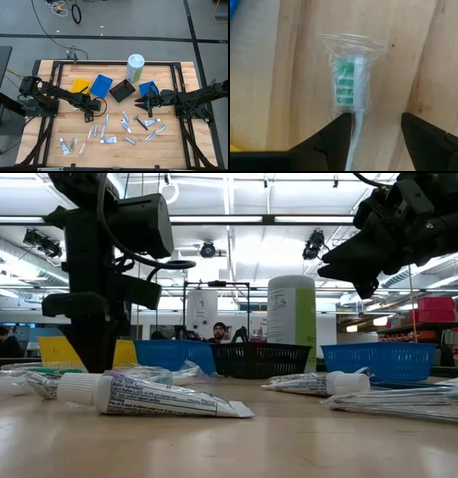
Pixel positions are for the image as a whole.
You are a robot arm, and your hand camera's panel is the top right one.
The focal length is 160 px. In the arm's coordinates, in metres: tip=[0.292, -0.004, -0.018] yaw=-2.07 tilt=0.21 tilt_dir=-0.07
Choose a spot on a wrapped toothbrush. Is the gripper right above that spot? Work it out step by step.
Wrapped toothbrush: pixel (349, 88)
Going straight down, the gripper lands at: (378, 120)
Error right in the image ~ -0.018 m
Error up in the image ~ 0.022 m
Image right, in the arm's axes = (cos(yaw), sin(yaw)) = (cos(-2.07), sin(-2.07)) = (-0.479, -0.878)
Image up, in the arm's axes = (-sin(yaw), cos(yaw)) = (0.878, -0.479)
Move = error right * image right + error up * image up = -0.018 * (-0.479, -0.878) + 0.022 * (0.878, -0.479) = (0.028, 0.005) m
Target = tip + move = (0.292, -0.004) + (0.028, 0.005) = (0.320, 0.001) m
Length of the move = sqrt(0.028**2 + 0.005**2) = 0.028 m
Lined up (within 0.02 m)? 0.028 >= 0.02, so no
